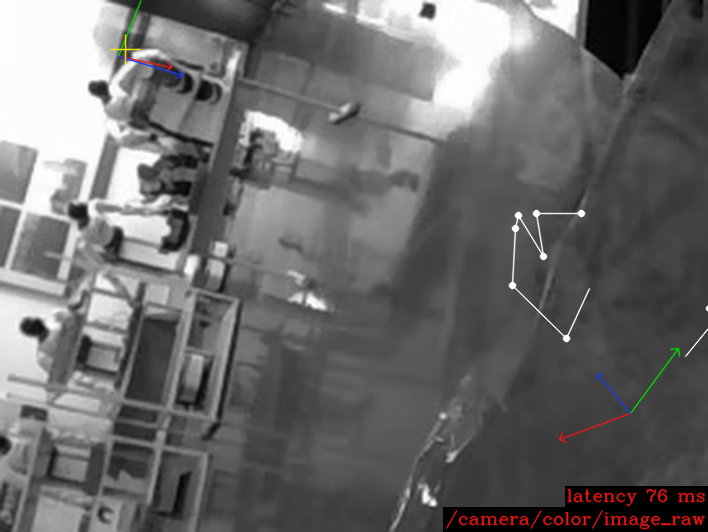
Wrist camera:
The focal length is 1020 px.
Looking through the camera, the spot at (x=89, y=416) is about 6.44 m away.
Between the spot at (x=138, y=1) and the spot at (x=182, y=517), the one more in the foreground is the spot at (x=182, y=517).
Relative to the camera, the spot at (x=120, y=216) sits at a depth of 6.73 m.
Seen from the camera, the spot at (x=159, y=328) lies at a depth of 6.30 m.
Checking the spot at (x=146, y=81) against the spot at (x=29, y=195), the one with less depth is the spot at (x=146, y=81).
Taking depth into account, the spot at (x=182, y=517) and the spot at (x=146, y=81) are 3.02 m apart.
